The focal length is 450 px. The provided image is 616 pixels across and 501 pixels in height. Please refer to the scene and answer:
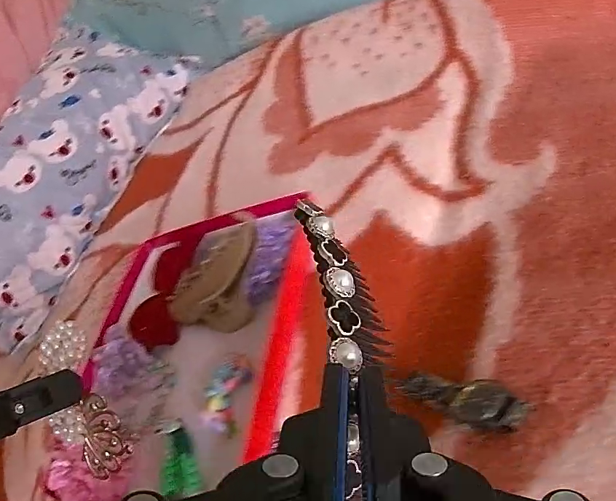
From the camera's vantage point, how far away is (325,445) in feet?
0.289

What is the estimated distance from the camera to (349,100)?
47.7 centimetres

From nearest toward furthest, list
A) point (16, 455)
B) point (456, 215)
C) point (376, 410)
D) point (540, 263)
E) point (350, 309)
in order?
point (376, 410) < point (350, 309) < point (540, 263) < point (456, 215) < point (16, 455)

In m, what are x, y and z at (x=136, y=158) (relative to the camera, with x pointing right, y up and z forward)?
(-0.283, 0.151, 0.691)

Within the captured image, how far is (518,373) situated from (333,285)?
0.132 meters

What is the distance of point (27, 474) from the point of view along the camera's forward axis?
0.372 meters

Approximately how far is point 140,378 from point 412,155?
0.308 metres

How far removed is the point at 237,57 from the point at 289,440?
0.668 meters

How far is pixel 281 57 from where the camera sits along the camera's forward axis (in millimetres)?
569

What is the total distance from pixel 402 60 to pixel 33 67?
0.650 metres

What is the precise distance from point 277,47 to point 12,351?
57.5 cm

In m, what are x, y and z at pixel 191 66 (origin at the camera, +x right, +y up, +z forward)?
(-0.206, 0.318, 0.718)

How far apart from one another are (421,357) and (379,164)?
0.642ft

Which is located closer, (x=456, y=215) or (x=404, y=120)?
(x=456, y=215)

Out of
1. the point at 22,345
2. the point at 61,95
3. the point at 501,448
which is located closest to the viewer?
the point at 501,448

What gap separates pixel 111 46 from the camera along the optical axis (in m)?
0.674

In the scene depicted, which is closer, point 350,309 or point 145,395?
point 350,309

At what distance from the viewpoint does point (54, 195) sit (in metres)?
0.567

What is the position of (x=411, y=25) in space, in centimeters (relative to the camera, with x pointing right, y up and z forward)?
(11.0, 25.0, 44.5)

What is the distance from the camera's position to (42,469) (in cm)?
34.7

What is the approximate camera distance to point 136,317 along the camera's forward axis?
42.3 centimetres

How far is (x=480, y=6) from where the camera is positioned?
1.265 feet

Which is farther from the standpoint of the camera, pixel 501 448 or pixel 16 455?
pixel 16 455
